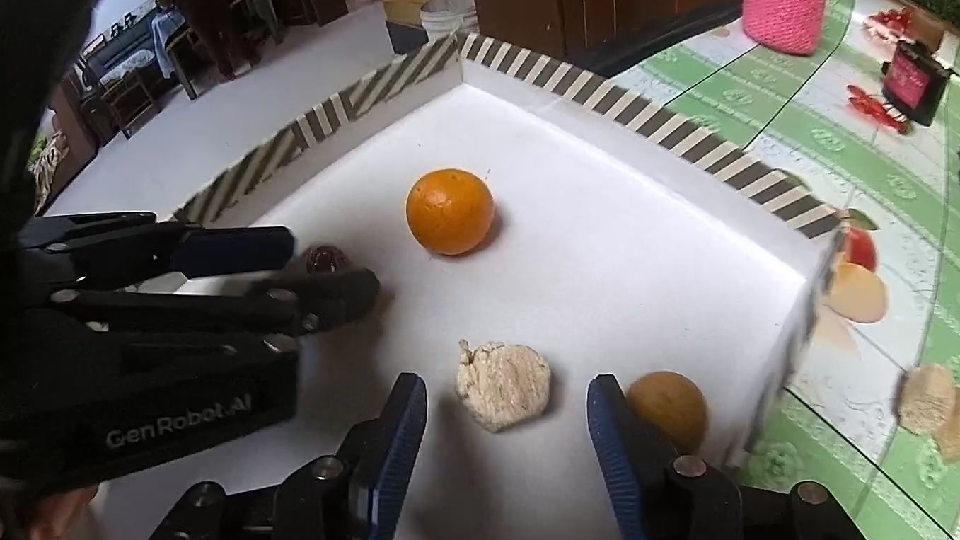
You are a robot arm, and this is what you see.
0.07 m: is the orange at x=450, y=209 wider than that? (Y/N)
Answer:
N.
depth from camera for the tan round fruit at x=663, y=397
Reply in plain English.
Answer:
From where the picture was taken, the tan round fruit at x=663, y=397 is about 4.5 in away.
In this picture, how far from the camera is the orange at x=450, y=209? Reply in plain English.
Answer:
Relative to the camera, the orange at x=450, y=209 sits at a depth of 6.2 in.
